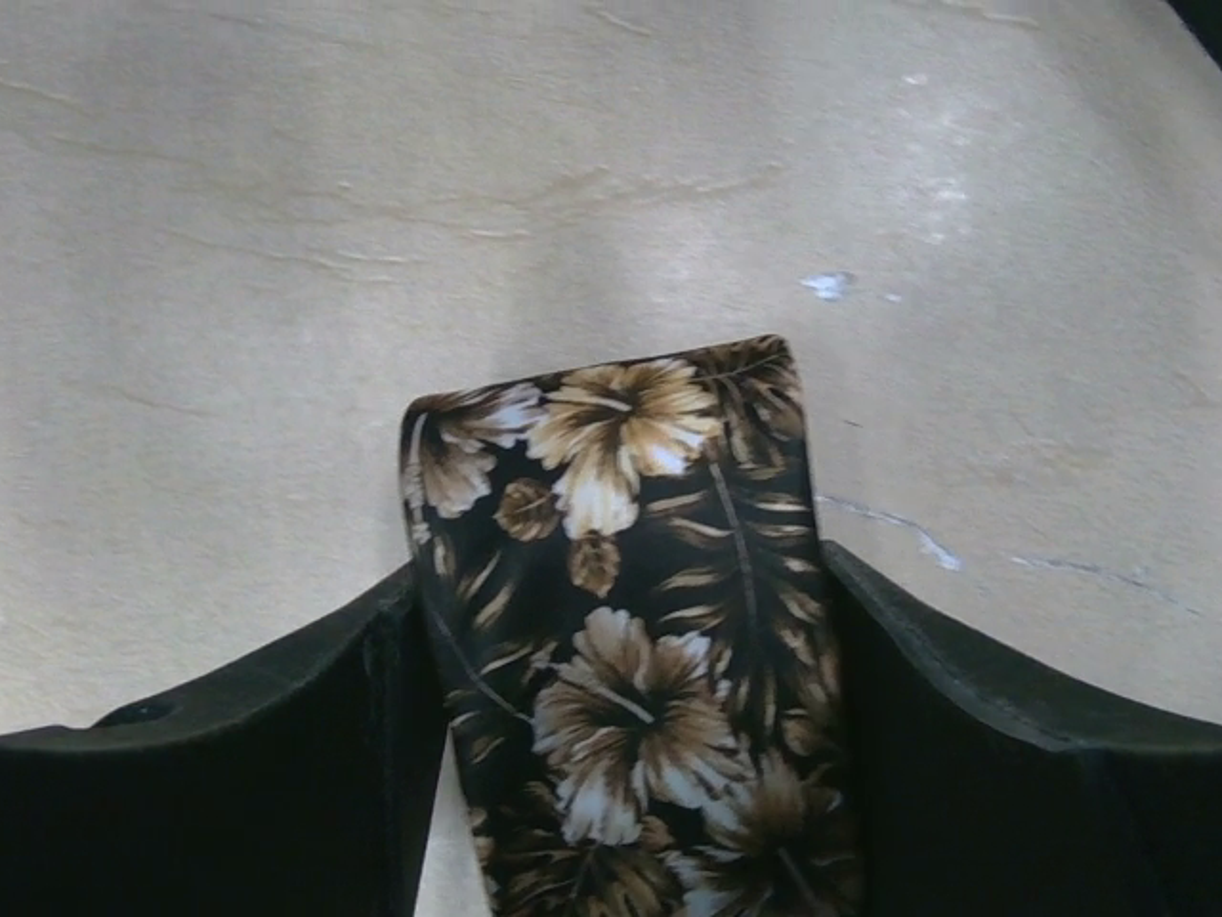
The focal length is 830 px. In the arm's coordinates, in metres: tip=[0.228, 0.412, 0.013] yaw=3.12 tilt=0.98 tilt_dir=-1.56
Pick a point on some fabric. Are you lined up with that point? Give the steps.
Fabric: pixel (611, 524)
Going straight down, the gripper lands at: (633, 557)
Gap right in the image: about -0.001 m
Gap up in the image: about 0.005 m
Image right, in the arm's axes = (cos(yaw), sin(yaw)) = (cos(3.12), sin(3.12)) = (-1.000, 0.022)
Image up, in the arm's axes = (-sin(yaw), cos(yaw)) = (-0.022, -1.000)
Move = gap right * image right + gap up * image up = -0.001 * (-1.000, 0.022) + 0.005 * (-0.022, -1.000) = (0.001, -0.005) m
Target = tip + move = (0.228, 0.412) + (0.001, -0.005) = (0.229, 0.407) m
Length of the move = sqrt(0.001^2 + (-0.005)^2) = 0.005 m
Lined up (within 0.02 m)? 0.005 < 0.02, so yes
